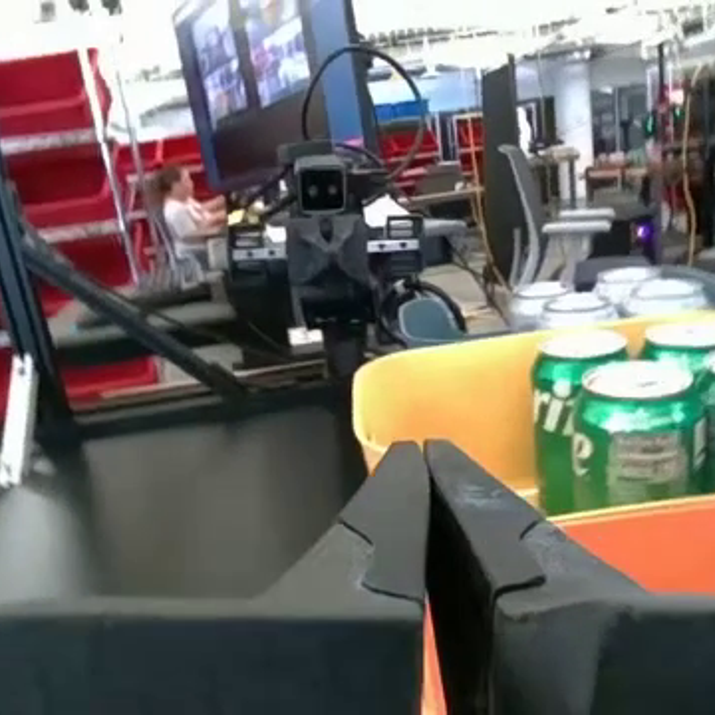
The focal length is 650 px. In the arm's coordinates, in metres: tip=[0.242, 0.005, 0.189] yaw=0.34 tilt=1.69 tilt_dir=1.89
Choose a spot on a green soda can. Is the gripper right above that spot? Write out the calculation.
Green soda can: pixel (578, 350)
Spot straight below the gripper: below the picture
Offset right in the picture ≈ 0.119 m
Offset up in the picture ≈ 0.289 m
Picture right, in the arm's axes = (cos(yaw), sin(yaw)) = (cos(0.34), sin(0.34)) = (0.943, 0.333)
Picture up, in the arm's axes = (-sin(yaw), cos(yaw)) = (-0.333, 0.943)
Move = offset right × picture right + offset up × picture up = 0.119 × (0.943, 0.333) + 0.289 × (-0.333, 0.943) = (0.016, 0.312) m
Goal = tip + move = (0.242, 0.005) + (0.016, 0.312) = (0.258, 0.317) m
Distance to move = √(0.016² + 0.312²) = 0.312 m
Lined up (within 0.02 m)? 0.312 ≥ 0.02, so no
